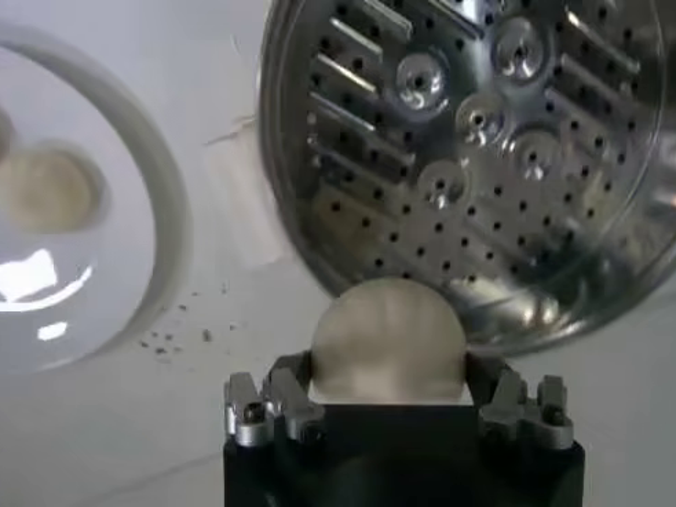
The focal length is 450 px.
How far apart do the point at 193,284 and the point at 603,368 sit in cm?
52.4

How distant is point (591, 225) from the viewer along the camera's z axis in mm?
344

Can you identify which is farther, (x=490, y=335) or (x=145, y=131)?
(x=145, y=131)

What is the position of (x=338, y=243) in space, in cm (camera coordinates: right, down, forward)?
(0.1, -0.8, 34.4)

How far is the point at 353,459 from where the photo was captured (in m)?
0.14

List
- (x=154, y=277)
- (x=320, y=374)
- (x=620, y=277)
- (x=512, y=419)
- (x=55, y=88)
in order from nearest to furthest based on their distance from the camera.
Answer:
(x=512, y=419), (x=320, y=374), (x=620, y=277), (x=55, y=88), (x=154, y=277)

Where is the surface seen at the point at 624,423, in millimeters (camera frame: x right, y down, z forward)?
(401, 238, 600)

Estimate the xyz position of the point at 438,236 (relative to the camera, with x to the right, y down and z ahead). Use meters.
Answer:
(0.078, -0.013, 0.346)

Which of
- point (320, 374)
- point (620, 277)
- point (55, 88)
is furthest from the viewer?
point (55, 88)

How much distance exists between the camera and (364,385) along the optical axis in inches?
8.64

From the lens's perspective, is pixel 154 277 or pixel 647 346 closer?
pixel 154 277

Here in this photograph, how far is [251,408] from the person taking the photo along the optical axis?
0.15 m

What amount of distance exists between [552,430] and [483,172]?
226mm

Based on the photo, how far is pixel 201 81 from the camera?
432mm

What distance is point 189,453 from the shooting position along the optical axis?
22.28 inches

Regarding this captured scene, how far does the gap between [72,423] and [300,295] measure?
1.021 ft

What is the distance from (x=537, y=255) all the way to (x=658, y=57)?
6.50 inches

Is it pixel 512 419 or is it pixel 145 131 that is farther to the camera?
pixel 145 131

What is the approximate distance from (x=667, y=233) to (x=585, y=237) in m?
0.07

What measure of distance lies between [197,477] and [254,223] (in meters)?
0.44

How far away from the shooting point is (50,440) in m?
0.55

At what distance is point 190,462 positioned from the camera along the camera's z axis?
0.57m

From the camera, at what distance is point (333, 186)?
33.1cm
